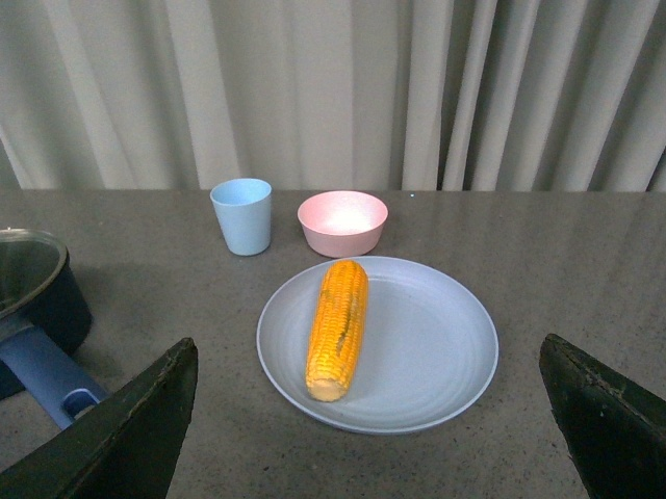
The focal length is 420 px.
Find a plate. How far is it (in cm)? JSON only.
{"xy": [437, 344], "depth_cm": 40.8}
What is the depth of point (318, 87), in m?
0.625
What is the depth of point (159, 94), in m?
0.673
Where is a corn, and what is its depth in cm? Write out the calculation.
Location: (338, 327)
Edge pixels: (311, 325), (362, 336)
Size in the image = √((362 − 311)² + (336 − 325)²) = 52 px
Actual size ≈ 4.7 cm
Distance from the camera = focal length × actual size / size in the image = 420 × 4.7 / 52 = 38.0 cm
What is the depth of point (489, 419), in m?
0.343
